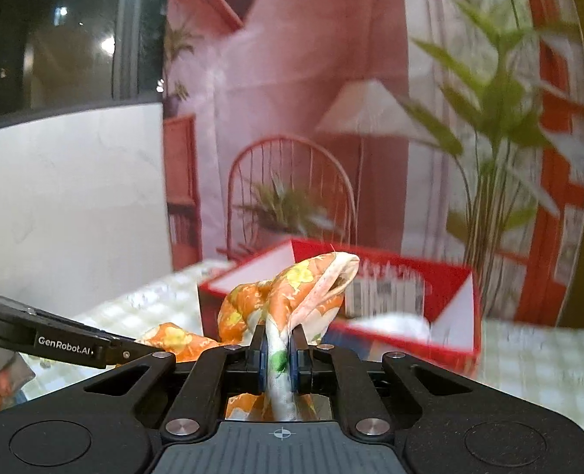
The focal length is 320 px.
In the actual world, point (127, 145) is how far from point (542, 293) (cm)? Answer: 141.4 cm
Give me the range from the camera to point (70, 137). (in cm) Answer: 100.7 cm
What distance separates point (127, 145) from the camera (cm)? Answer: 114.3 cm
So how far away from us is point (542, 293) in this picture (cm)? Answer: 50.5 cm
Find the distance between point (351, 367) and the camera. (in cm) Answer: 8.3 cm
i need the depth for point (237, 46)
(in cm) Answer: 81.5 cm
